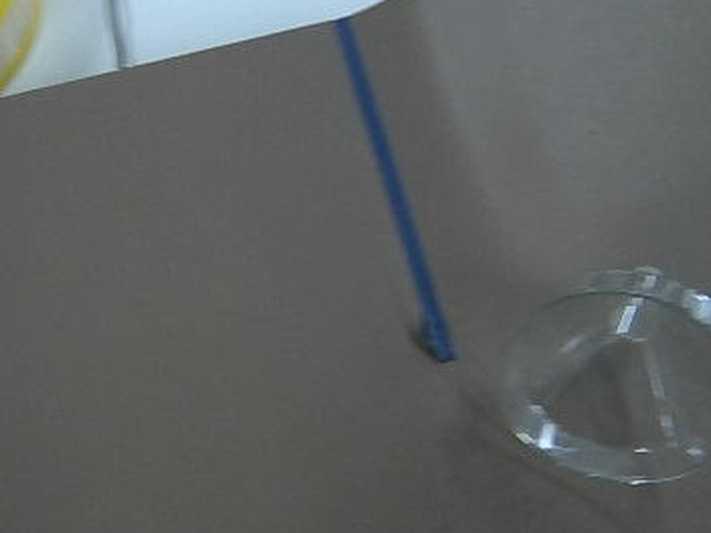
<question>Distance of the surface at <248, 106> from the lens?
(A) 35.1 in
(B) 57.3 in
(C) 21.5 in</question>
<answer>(C) 21.5 in</answer>
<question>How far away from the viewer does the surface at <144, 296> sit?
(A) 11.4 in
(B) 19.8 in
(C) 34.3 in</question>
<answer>(B) 19.8 in</answer>
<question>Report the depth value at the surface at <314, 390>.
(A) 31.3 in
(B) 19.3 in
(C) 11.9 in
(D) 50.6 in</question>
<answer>(B) 19.3 in</answer>
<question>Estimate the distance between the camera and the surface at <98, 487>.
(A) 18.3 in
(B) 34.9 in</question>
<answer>(A) 18.3 in</answer>
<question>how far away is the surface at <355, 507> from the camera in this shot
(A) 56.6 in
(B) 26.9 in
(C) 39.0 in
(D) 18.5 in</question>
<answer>(D) 18.5 in</answer>
